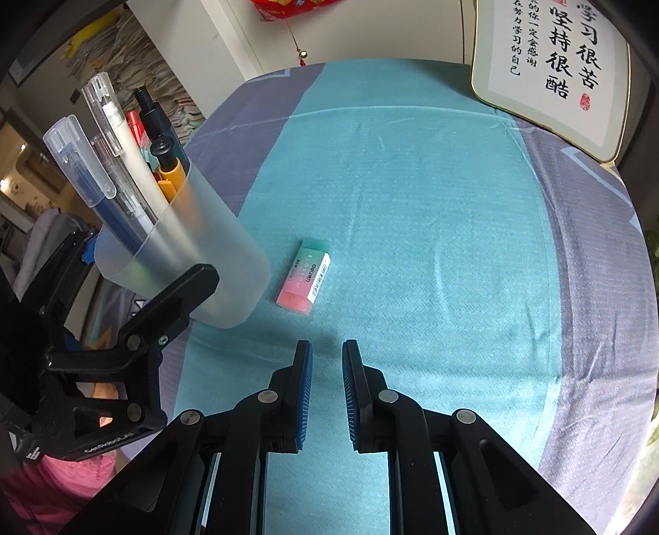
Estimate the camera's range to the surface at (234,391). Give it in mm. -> 141 mm
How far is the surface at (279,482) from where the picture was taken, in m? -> 0.110 m
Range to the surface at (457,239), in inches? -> 5.9 in
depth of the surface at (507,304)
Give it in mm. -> 125 mm
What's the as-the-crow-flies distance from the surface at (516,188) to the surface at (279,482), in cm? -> 26.3 cm
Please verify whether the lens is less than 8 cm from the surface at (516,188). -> no
